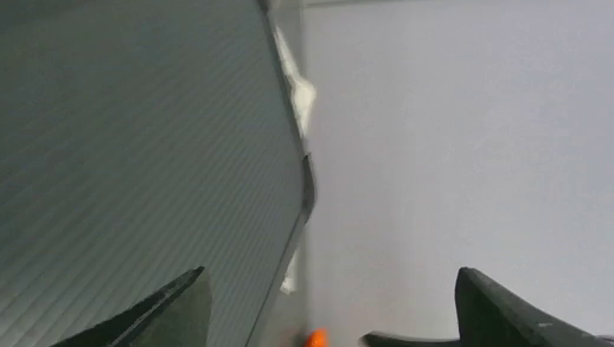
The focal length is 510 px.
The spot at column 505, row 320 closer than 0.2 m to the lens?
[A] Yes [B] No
A
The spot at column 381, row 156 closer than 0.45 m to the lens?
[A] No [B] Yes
A
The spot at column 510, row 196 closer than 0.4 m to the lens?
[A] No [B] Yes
A
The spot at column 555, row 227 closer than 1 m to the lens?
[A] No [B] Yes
B
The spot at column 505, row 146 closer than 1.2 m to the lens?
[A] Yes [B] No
A
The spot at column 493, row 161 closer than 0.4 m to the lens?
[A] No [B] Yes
A
